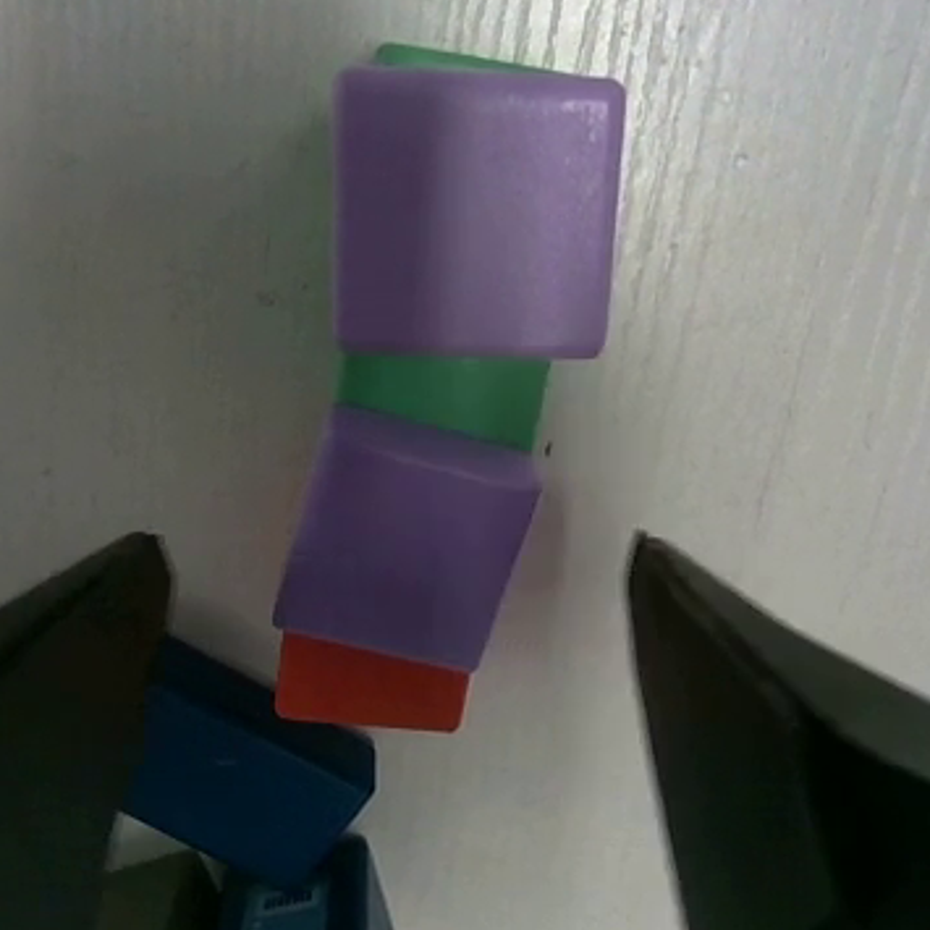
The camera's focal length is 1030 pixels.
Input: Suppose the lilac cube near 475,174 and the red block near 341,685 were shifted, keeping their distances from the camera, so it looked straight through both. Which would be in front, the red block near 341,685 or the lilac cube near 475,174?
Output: The lilac cube.
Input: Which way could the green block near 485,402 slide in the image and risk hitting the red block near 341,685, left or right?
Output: Left.
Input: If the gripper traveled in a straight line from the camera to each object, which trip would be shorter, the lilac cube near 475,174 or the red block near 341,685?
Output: The lilac cube.
